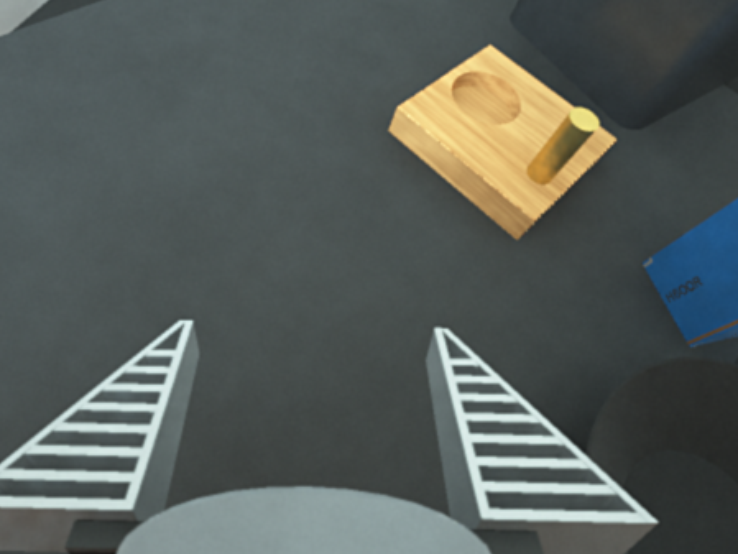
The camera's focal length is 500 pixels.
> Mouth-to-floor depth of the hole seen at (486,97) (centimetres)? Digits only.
1
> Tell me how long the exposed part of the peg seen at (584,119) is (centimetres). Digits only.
4
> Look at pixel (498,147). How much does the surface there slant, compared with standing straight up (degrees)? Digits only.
90
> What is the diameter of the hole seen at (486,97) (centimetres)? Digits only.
4
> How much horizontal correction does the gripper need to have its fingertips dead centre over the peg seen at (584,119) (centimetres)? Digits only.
17
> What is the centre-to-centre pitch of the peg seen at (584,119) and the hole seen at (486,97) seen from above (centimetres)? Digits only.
6
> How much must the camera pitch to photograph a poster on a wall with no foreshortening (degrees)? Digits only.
60
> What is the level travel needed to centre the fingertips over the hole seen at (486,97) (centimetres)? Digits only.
20
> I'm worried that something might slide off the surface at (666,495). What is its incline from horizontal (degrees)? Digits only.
0
